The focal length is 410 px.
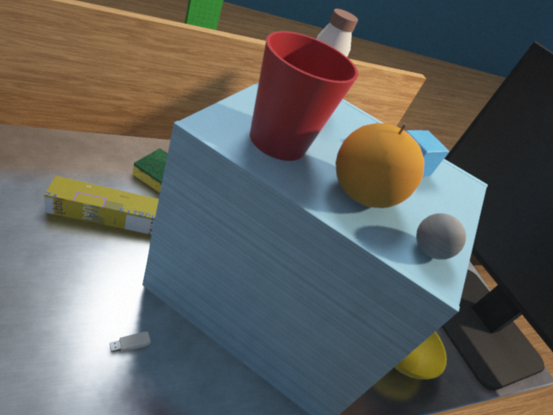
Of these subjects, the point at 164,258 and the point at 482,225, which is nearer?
the point at 164,258

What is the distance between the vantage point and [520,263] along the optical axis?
2.222 feet

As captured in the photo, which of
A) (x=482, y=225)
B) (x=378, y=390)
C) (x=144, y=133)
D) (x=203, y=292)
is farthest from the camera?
(x=144, y=133)

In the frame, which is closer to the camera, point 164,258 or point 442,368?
point 164,258

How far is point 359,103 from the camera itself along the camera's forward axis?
102.8 cm

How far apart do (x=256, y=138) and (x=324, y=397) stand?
322 millimetres

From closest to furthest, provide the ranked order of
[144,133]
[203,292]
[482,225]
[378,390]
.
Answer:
1. [203,292]
2. [378,390]
3. [482,225]
4. [144,133]

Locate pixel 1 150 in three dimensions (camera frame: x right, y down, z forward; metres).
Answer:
(-0.453, -0.094, 0.675)

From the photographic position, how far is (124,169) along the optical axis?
73.8cm

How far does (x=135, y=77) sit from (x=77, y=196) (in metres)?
0.318

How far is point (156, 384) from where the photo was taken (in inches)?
19.68

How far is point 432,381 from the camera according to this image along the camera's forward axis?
0.636m

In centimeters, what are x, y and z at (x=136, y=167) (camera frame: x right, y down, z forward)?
(-24.5, -7.1, 71.8)

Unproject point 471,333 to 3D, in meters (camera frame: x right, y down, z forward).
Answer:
(0.339, 0.220, 0.722)

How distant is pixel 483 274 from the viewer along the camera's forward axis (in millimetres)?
2023

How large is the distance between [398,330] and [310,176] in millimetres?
171

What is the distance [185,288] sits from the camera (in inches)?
21.11

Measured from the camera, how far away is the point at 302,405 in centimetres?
53.5

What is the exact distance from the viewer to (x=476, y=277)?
33.05 inches

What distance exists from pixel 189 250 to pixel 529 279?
0.543 meters

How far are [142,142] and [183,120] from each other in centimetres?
42.9

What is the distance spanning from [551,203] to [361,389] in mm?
422
